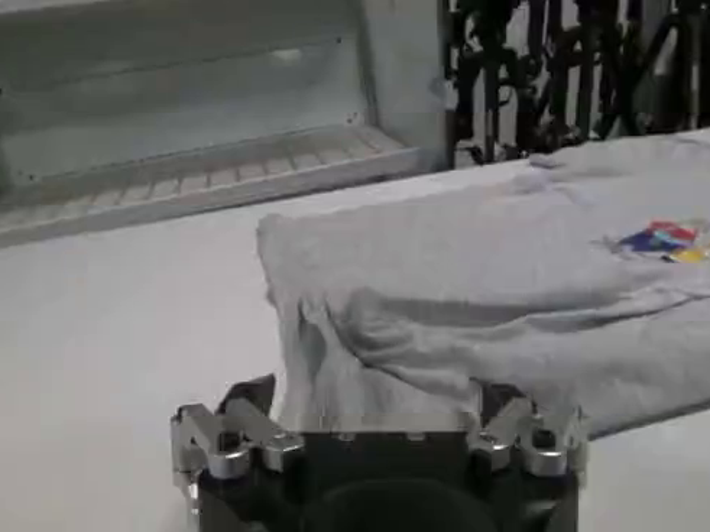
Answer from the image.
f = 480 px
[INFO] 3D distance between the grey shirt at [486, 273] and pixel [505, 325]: 7.9 centimetres
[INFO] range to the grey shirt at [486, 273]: 35.3 centimetres
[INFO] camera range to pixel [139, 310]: 36.9 centimetres
